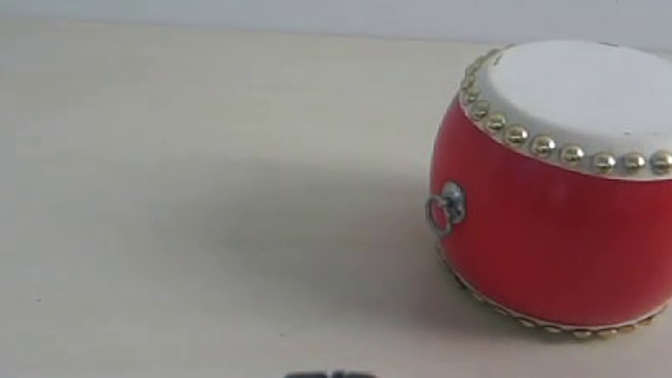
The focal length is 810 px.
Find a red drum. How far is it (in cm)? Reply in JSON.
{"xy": [582, 163], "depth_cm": 33.2}
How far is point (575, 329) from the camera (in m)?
0.380
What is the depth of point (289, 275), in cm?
42.2
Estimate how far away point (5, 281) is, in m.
0.408
